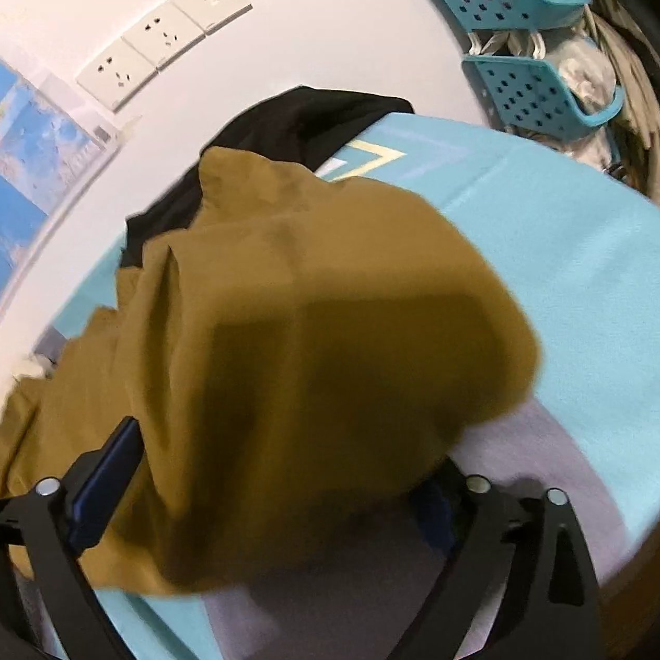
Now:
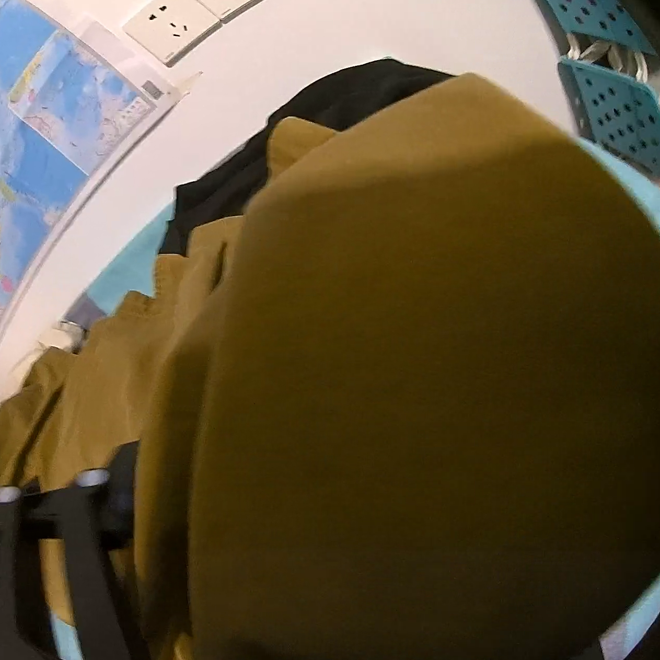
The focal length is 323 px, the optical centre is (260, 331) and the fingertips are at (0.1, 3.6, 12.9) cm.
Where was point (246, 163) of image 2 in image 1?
[184, 191]
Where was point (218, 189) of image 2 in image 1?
[162, 215]
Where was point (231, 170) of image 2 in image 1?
[172, 198]
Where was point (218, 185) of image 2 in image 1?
[162, 212]
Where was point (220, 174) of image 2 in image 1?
[162, 204]
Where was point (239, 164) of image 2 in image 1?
[178, 193]
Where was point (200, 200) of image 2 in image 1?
[148, 226]
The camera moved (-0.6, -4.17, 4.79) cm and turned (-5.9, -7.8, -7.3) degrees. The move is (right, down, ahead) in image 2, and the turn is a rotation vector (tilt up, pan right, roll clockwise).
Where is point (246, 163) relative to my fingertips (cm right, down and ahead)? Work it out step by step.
Match in image 1: (184, 191)
Lens distortion: significant, but it mostly cancels in the depth
Corrected for the turn = (184, 191) rotated by (5.9, 7.8, 7.3) degrees = (247, 147)
Disparity in y = 147 − 163 = -16 px
Pixels from centre = 147 − 331 = -184 px
Depth = (focal length × move down − pixels from centre × move ahead) / disparity = (323 × (-4.17) − (-184) × 4.79) / (-16) = (-1346.91 − (-881.36)) / (-16) = -465.55 / (-16) = 29.1 cm
Right of the camera ≈ -1.5 cm
Down from the camera ≈ -16.7 cm
From the fingertips = (right, down, depth) − fingertips = (-1.5, -16.7, 29.1) − (0.1, 3.6, 12.9) = (-1.6, -20.3, 16.2) cm
Between the fingers? no
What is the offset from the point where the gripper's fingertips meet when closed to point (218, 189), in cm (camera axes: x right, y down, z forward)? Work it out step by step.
Match in image 1: (162, 215)
Lens distortion: too large to triangulate
Depth by eye ≈ 29.9 cm
Right of the camera ≈ -4.3 cm
Down from the camera ≈ -14.2 cm
From the fingertips = (right, down, depth) − fingertips = (-4.3, -14.2, 29.9) − (0.1, 3.6, 12.9) = (-4.4, -17.8, 17.0) cm
Between the fingers? no
